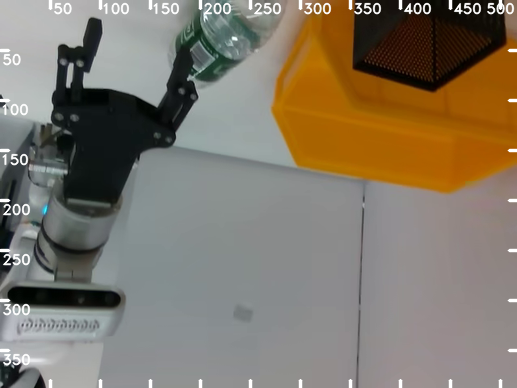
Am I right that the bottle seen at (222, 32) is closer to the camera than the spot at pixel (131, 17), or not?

yep

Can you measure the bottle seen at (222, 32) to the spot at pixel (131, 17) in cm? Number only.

12.9

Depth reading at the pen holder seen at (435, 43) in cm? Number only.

37.5

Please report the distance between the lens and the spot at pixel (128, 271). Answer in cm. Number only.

75.8

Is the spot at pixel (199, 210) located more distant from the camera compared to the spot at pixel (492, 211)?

yep

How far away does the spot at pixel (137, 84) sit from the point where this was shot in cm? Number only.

62.6

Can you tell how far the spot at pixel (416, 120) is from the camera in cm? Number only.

39.9

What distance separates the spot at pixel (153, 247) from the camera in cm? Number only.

77.5

